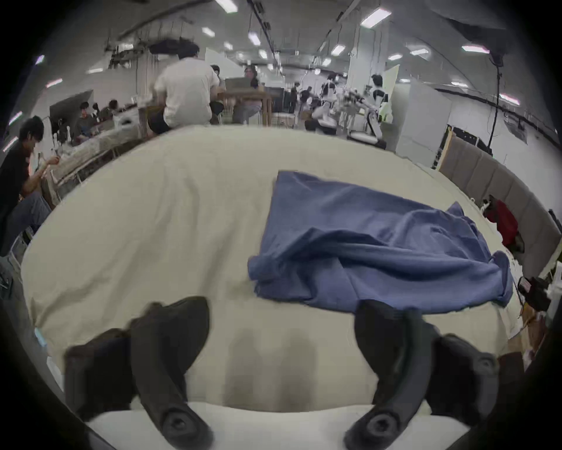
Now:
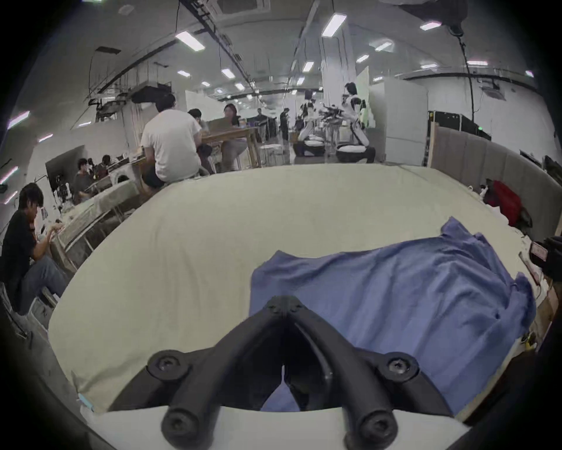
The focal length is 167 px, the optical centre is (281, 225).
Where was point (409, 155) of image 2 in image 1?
[418, 158]
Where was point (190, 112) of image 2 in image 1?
[210, 65]
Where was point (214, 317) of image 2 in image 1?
[215, 232]
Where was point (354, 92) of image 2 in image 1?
[379, 84]
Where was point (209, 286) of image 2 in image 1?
[213, 204]
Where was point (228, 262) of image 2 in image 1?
[237, 187]
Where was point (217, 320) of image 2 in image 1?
[217, 235]
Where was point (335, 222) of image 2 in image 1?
[348, 178]
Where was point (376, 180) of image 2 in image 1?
[387, 162]
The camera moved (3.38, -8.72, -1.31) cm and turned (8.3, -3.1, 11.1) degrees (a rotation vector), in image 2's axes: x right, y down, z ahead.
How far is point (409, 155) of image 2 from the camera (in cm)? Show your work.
Same point in image 1: (418, 158)
Lens distortion: too large to triangulate
Estimated depth ≈ 241.6 cm
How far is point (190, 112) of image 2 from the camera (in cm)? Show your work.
Same point in image 1: (210, 65)
Lens distortion: too large to triangulate
Estimated depth ≈ 185.5 cm
